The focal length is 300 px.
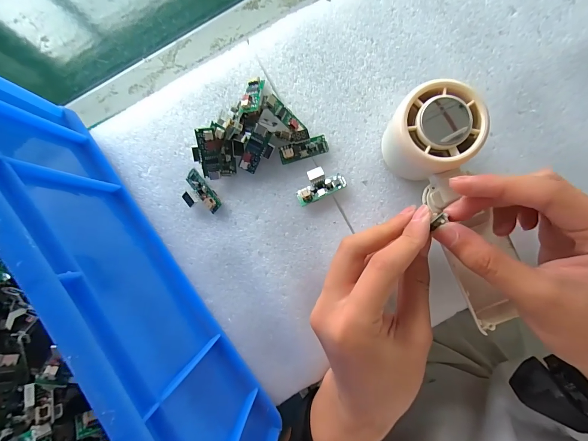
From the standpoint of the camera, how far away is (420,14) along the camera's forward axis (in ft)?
0.785

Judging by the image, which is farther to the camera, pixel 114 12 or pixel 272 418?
pixel 114 12

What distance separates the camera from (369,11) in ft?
0.796

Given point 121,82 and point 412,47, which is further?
point 121,82

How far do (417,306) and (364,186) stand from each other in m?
0.098

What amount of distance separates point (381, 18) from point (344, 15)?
0.030 meters

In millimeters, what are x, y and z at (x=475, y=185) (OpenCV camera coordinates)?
(101, -20, 165)

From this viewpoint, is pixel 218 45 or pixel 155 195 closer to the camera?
pixel 155 195

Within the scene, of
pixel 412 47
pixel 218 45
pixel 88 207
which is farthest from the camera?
pixel 218 45

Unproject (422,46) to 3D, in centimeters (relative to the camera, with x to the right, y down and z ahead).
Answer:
(10.3, -14.0, 23.7)

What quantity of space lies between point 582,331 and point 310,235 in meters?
0.170

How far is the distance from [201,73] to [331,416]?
11.34 inches

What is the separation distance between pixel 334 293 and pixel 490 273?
0.089 metres

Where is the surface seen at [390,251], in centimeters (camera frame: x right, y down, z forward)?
(5.6, 1.8, 17.3)

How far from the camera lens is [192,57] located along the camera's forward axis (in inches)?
11.29

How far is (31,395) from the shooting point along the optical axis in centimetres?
17.4

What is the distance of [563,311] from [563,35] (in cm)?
21.9

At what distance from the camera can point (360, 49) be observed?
242mm

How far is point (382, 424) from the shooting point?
198mm

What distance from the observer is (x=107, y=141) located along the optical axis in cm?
25.4

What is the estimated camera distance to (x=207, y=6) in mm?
292

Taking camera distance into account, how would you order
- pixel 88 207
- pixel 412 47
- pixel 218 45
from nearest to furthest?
pixel 88 207 → pixel 412 47 → pixel 218 45

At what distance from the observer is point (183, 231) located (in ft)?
0.805
